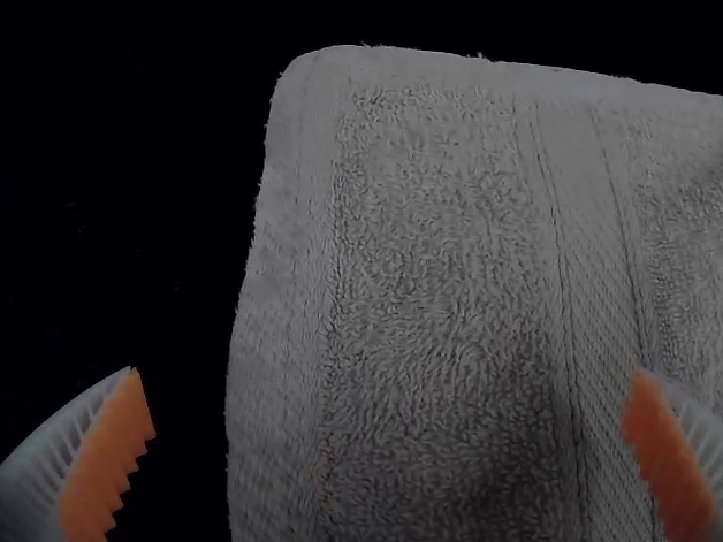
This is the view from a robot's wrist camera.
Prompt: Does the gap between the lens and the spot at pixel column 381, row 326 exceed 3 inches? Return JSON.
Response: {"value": true}

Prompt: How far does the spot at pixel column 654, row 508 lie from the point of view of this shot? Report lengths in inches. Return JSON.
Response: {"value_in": 4.4}

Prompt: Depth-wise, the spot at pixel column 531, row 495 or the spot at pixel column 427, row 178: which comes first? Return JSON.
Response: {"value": "spot at pixel column 531, row 495"}

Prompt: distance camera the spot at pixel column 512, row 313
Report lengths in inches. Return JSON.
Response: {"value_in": 5.0}

